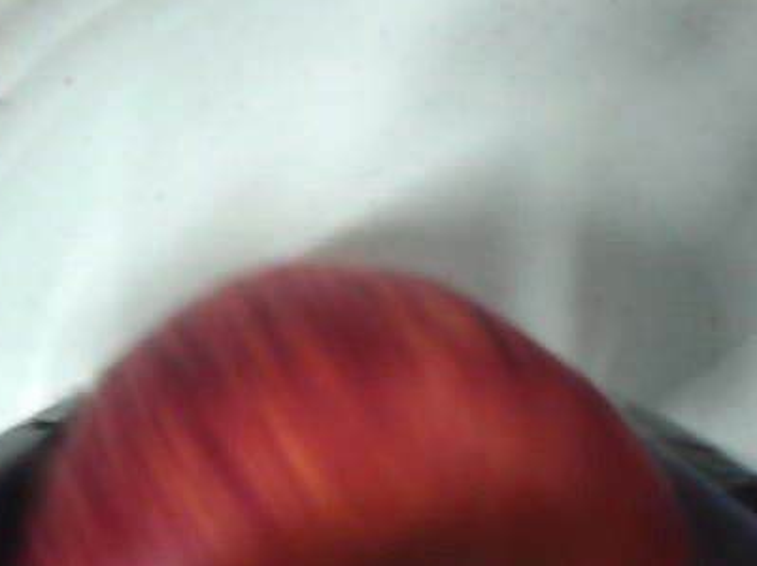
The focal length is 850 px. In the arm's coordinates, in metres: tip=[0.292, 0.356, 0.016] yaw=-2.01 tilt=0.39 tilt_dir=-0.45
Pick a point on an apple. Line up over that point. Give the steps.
Apple: pixel (353, 504)
Spot straight below the gripper: (348, 418)
Gap right in the picture ≈ 0.000 m
Gap up in the picture ≈ 0.003 m
Picture right, in the arm's axes = (cos(yaw), sin(yaw)) = (cos(-2.01), sin(-2.01)) = (-0.425, -0.905)
Picture up, in the arm's axes = (-sin(yaw), cos(yaw)) = (0.905, -0.425)
Move = gap right × picture right + gap up × picture up = 0.000 × (-0.425, -0.905) + 0.003 × (0.905, -0.425) = (0.003, -0.001) m
Goal = tip + move = (0.292, 0.356) + (0.003, -0.001) = (0.295, 0.355) m
Distance to move = √(0.003² + (-0.001)²) = 0.003 m
Lined up before moving (within 0.02 m)? 0.003 < 0.02, so yes
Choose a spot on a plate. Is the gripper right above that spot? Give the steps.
Plate: pixel (110, 87)
Spot straight below the gripper: (348, 418)
Gap right in the picture ≈ -0.034 m
Gap up in the picture ≈ 0.049 m
Picture right, in the arm's axes = (cos(yaw), sin(yaw)) = (cos(-2.01), sin(-2.01)) = (-0.425, -0.905)
Picture up, in the arm's axes = (-sin(yaw), cos(yaw)) = (0.905, -0.425)
Move = gap right × picture right + gap up × picture up = -0.034 × (-0.425, -0.905) + 0.049 × (0.905, -0.425) = (0.059, 0.010) m
Goal = tip + move = (0.292, 0.356) + (0.059, 0.010) = (0.351, 0.366) m
Distance to move = √(0.059² + 0.010²) = 0.060 m
Lined up (within 0.02 m)? 0.060 ≥ 0.02, so no
